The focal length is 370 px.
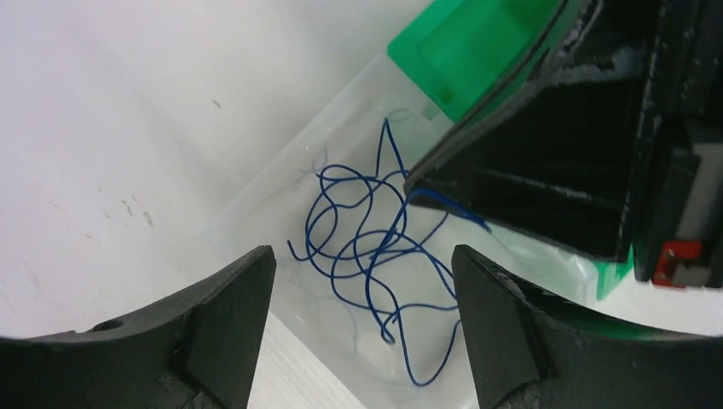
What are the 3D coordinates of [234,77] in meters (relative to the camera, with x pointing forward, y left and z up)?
(0.245, 0.089, 0.086)

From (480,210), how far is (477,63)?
14.4 centimetres

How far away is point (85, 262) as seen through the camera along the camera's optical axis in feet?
0.81

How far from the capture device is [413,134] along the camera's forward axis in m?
0.24

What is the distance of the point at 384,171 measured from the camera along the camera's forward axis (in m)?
0.24

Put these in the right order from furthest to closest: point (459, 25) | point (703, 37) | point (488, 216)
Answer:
point (459, 25) → point (488, 216) → point (703, 37)

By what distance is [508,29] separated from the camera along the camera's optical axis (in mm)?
239

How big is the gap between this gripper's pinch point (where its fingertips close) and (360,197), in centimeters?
9.5

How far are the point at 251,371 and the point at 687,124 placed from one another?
131mm

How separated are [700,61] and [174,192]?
26.3 cm

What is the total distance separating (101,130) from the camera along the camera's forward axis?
0.810ft

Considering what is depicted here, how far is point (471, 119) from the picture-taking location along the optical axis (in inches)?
4.73

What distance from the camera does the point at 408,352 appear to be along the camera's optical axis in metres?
0.24

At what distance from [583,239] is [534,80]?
0.178 feet

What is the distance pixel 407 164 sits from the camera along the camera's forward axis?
240 mm

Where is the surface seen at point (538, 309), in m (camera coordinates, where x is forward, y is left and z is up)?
(0.081, -0.038, -0.023)

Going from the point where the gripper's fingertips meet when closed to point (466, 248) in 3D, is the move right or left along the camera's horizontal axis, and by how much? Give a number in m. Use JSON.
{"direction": "right", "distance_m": 0.038}

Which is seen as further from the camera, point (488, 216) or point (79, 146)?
point (79, 146)

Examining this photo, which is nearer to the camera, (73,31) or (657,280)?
(657,280)

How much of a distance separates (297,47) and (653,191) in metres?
0.22

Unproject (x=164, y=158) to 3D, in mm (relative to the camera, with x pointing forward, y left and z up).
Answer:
(246, 136, 32)

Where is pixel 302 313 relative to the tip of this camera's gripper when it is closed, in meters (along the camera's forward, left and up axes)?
(0.097, 0.041, -0.053)

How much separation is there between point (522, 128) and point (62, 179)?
28.8 centimetres

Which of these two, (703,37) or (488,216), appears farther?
(488,216)

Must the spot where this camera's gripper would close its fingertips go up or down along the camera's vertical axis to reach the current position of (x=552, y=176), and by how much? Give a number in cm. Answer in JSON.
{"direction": "up", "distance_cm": 2.7}

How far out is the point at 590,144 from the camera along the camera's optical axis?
0.337ft

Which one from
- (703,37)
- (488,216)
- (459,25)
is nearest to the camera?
(703,37)
